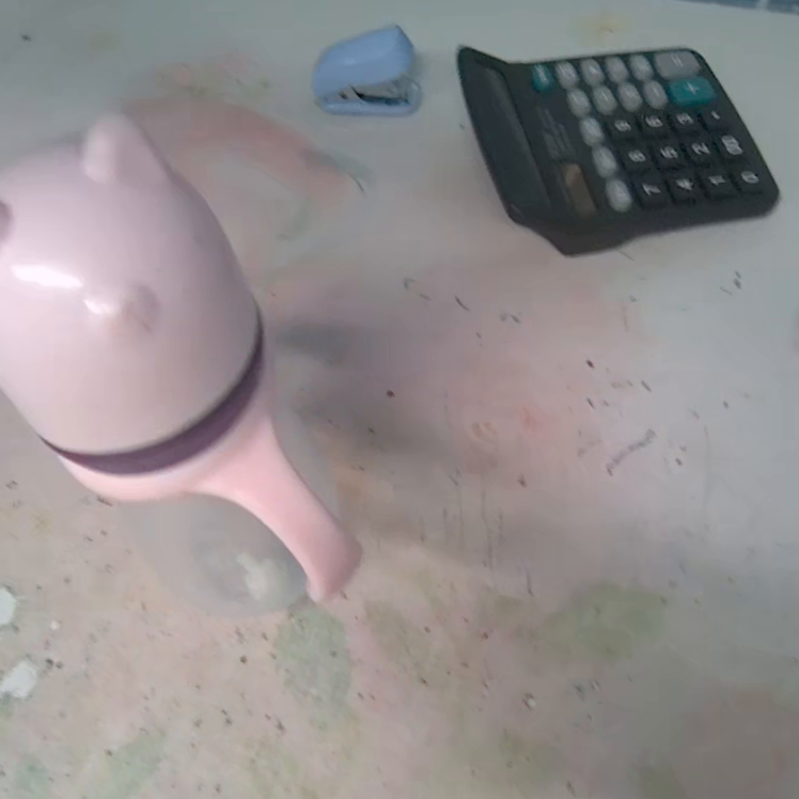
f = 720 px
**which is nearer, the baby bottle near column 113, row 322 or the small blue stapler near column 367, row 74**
The baby bottle

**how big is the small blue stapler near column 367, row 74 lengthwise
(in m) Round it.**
0.06 m

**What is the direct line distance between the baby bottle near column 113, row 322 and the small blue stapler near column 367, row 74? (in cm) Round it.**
32 cm

